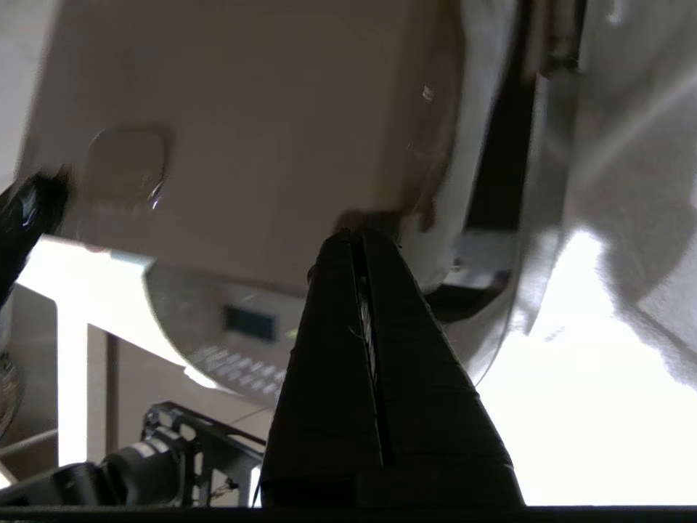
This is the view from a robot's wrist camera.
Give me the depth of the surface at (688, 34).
About 291 mm.
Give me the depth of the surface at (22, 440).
About 1200 mm.
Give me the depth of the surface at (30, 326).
About 1219 mm.
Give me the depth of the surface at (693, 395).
About 308 mm.
